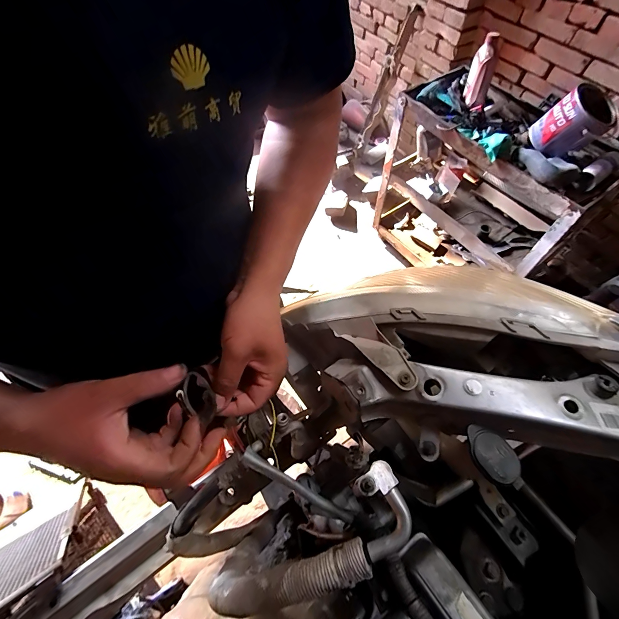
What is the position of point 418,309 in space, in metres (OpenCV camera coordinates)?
(0.137, -0.001, 0.393)

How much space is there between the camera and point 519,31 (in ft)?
3.976

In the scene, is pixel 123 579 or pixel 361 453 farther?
pixel 123 579

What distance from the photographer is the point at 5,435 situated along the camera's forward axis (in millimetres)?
280

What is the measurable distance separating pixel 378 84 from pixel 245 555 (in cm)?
223.9

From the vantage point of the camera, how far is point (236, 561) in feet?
1.450

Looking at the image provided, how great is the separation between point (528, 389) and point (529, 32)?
1.621 meters

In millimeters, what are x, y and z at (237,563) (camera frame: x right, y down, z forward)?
(-92, 327, 439)

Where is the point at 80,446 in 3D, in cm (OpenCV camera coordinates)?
(-18.3, 10.8, 27.4)

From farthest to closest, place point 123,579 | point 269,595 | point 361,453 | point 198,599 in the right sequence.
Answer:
1. point 123,579
2. point 198,599
3. point 361,453
4. point 269,595

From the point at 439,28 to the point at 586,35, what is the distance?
60.2cm

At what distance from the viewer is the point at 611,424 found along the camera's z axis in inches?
11.77

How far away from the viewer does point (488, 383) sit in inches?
13.29

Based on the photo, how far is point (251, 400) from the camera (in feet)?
1.176

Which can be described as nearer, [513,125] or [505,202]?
[513,125]

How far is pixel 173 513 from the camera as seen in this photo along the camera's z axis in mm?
746

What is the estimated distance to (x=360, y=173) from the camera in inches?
78.99

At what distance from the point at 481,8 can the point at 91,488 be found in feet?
8.005

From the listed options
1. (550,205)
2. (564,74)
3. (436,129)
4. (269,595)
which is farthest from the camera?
(564,74)

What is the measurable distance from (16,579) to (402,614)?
2.986 ft

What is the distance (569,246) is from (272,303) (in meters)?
1.847

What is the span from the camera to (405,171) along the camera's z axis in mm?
1474

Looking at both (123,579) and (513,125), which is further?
(513,125)
